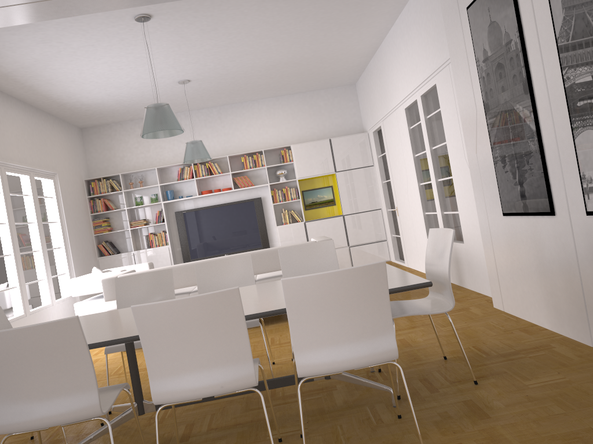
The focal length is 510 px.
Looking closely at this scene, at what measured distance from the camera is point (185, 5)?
5.27 metres

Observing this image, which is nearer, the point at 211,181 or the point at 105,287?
the point at 105,287

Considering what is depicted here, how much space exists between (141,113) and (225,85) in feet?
6.36

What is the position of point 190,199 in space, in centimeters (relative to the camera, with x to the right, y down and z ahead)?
(-200, -23, 974)

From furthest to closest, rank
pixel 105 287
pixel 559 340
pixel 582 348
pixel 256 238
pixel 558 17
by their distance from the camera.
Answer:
pixel 256 238 > pixel 105 287 > pixel 559 340 > pixel 582 348 > pixel 558 17

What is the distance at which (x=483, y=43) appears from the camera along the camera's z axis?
4.11 meters

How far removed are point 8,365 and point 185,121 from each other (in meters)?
8.12

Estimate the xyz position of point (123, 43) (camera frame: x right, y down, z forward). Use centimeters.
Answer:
(-201, -196, 598)

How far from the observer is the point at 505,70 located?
151 inches

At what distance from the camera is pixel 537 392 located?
282 centimetres

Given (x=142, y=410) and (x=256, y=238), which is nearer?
(x=142, y=410)

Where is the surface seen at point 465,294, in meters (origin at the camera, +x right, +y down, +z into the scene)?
(1.85, 0.91, 5.63)

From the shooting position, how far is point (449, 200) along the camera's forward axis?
616 cm

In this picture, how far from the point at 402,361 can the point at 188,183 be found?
22.6ft

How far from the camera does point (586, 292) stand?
131 inches

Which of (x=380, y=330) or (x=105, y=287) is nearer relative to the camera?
(x=380, y=330)

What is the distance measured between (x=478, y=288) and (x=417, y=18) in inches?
125

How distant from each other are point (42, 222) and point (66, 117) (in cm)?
218

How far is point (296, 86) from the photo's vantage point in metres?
9.45

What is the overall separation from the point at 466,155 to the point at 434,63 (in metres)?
1.19

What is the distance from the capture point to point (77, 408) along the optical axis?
2262 millimetres

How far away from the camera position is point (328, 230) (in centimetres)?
964

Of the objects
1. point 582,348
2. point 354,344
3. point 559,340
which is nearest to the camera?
point 354,344
